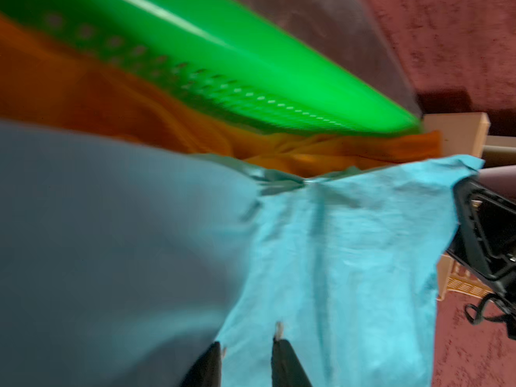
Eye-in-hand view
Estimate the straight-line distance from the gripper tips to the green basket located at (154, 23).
10.5 cm
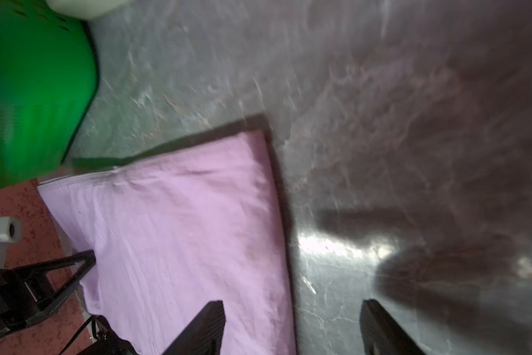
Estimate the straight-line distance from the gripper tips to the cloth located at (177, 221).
12.4 cm
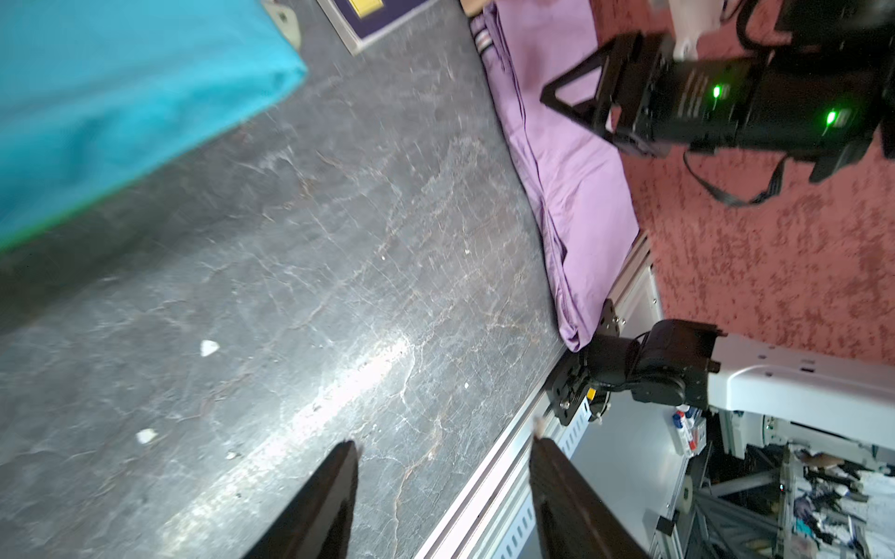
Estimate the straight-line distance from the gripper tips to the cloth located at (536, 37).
40.9 cm
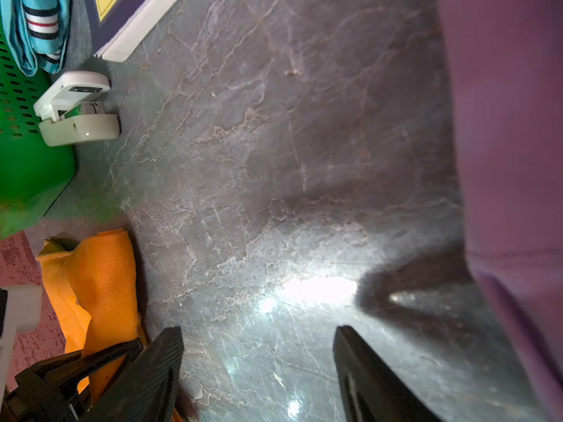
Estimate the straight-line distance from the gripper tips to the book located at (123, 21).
17.0 cm
